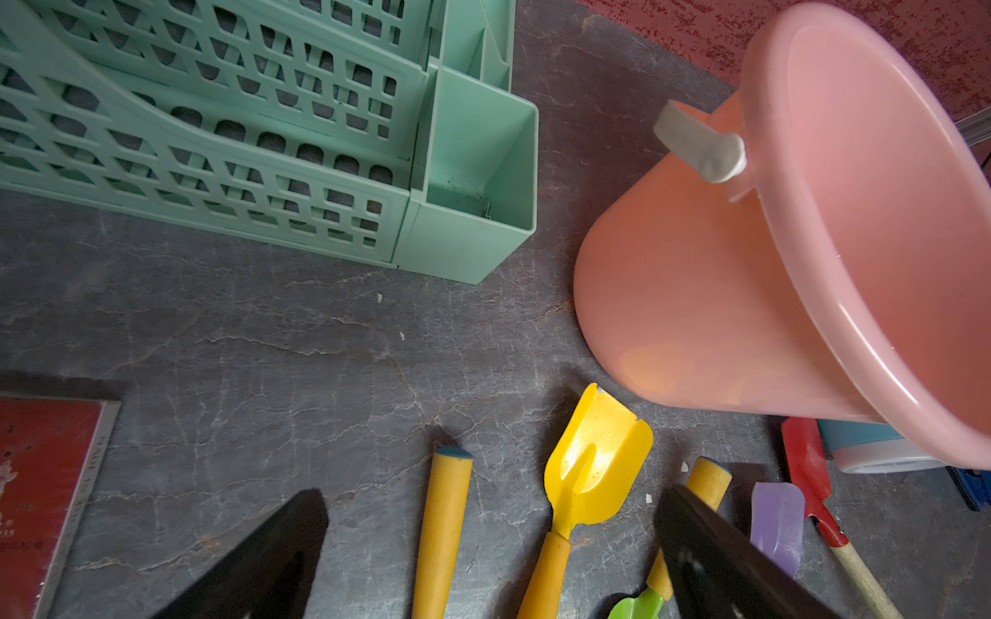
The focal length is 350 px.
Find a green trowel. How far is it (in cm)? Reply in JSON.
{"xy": [710, 478], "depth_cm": 27.2}
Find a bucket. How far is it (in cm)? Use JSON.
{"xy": [803, 299], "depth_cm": 12.3}
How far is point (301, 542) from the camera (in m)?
0.083
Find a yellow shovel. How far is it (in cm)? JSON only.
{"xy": [604, 445], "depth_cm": 26.9}
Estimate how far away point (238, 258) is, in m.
0.214
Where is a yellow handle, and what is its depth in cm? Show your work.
Location: (452, 460)
Edges: (422, 531), (460, 537)
Apparent size = √((460 − 422)² + (537 − 531)²) = 38 px
Physical size ≈ 2.3 cm
Depth = focal length × physical size ÷ apparent size = 350 × 2.3 ÷ 38 = 21.2 cm
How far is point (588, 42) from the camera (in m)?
0.393
